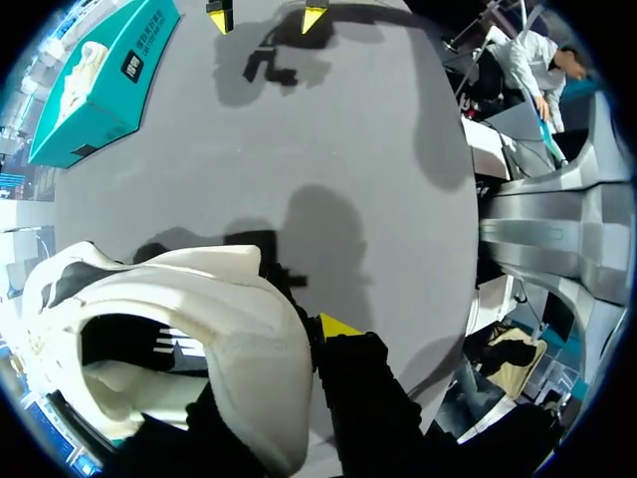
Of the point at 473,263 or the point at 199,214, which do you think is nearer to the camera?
the point at 199,214

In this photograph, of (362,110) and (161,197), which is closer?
(161,197)

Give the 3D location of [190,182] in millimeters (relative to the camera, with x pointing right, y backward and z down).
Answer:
(-173, -259, -80)

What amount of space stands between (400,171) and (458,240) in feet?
0.540

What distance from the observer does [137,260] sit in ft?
0.839

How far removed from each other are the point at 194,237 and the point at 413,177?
0.338 metres

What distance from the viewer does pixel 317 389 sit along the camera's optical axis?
30.2 cm

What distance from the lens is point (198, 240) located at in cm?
26.7

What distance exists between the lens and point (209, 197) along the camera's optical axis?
26.4cm

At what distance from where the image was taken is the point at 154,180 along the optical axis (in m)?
0.251

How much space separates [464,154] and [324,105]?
275 millimetres

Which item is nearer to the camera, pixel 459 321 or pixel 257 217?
pixel 257 217

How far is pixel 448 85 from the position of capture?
0.286m

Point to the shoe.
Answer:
(190,339)

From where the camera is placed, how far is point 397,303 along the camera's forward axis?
0.304 meters

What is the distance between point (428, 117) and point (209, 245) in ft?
1.369

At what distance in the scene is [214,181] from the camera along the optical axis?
263 millimetres

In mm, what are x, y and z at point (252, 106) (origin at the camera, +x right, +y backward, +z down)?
(-88, -259, -196)
